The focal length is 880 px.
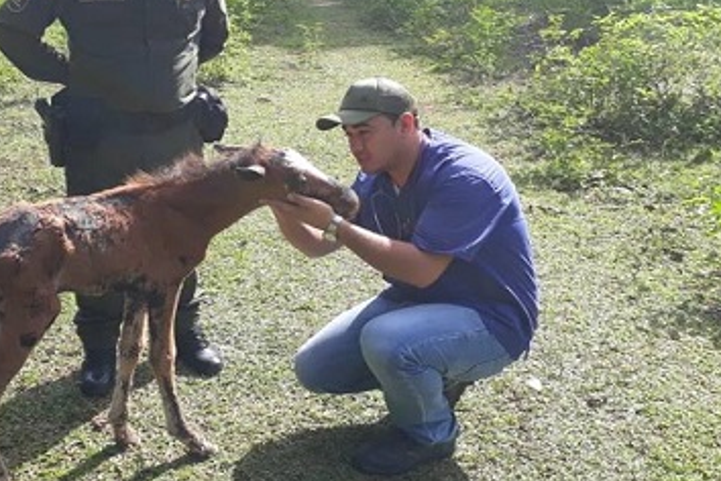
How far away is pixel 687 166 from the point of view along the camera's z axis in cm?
693

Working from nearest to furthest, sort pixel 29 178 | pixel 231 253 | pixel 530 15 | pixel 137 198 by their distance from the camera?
pixel 137 198 < pixel 231 253 < pixel 29 178 < pixel 530 15

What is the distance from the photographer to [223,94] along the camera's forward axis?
9.22 m

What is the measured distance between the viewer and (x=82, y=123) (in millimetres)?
3433

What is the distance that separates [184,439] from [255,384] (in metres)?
0.63

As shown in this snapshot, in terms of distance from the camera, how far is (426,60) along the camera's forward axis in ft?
37.3

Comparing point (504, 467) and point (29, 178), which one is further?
point (29, 178)

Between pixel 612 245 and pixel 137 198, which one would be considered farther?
pixel 612 245

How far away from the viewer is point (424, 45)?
12.0m

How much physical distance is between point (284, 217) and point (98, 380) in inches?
49.1

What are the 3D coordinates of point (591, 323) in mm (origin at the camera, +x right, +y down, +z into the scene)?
(1143, 409, 4551)

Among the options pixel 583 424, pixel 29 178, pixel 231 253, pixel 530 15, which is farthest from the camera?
pixel 530 15

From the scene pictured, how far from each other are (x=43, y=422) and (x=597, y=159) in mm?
4786

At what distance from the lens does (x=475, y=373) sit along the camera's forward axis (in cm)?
327

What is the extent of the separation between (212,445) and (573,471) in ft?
4.40

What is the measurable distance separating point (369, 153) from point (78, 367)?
71.4 inches

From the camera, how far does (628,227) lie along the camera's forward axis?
19.0ft

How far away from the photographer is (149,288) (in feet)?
9.72

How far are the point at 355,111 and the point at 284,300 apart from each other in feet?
6.43

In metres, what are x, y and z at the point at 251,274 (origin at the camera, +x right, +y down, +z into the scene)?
(-0.63, 0.19, 5.04)

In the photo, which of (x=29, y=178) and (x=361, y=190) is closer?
(x=361, y=190)

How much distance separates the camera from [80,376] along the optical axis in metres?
3.77

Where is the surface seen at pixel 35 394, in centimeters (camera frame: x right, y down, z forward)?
(-139, 66, 370)
